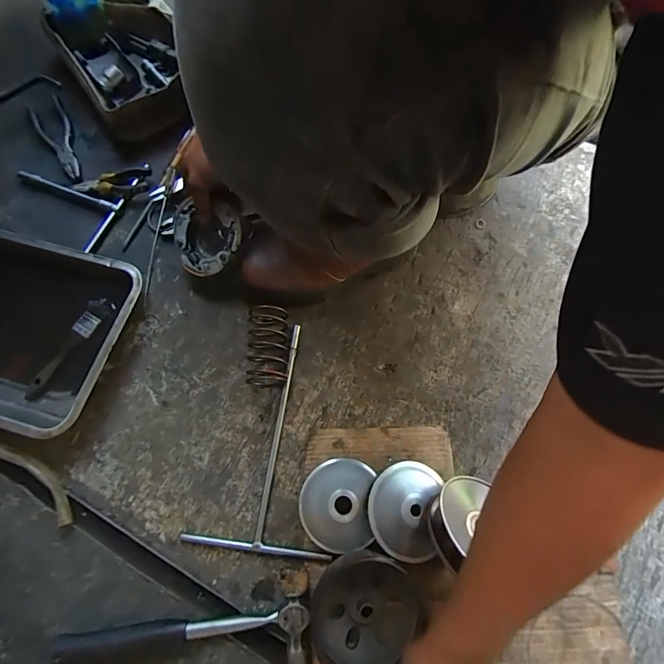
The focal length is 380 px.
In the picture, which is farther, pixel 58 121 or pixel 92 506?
pixel 58 121

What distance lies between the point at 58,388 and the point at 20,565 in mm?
237

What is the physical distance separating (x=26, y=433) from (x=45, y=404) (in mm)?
55

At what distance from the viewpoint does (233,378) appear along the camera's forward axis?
1.857 ft

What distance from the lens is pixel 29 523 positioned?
1.688 feet

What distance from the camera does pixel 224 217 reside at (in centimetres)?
54.2

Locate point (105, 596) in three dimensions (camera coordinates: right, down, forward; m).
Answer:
(-0.288, 0.336, 0.482)

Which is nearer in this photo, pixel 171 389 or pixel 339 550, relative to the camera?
pixel 339 550

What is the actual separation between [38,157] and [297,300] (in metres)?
0.577

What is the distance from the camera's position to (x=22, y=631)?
50.6 centimetres

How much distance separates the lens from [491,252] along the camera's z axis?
2.070 feet

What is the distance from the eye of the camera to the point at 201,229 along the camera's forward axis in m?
0.581

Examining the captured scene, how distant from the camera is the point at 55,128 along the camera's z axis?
692mm

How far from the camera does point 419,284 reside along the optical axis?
2.008 feet

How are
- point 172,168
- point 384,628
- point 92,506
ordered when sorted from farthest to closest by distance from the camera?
1. point 172,168
2. point 92,506
3. point 384,628

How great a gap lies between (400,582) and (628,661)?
28.3cm

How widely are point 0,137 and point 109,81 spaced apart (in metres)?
0.210

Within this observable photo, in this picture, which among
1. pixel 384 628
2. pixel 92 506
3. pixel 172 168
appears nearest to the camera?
pixel 384 628

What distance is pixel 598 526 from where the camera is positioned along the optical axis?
230 millimetres

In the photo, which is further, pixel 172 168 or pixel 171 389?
pixel 172 168

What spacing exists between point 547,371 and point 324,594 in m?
0.432

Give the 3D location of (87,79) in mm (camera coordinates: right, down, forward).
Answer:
(-436, -449, 676)

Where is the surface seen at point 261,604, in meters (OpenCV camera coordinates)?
(-0.090, 0.345, 0.480)
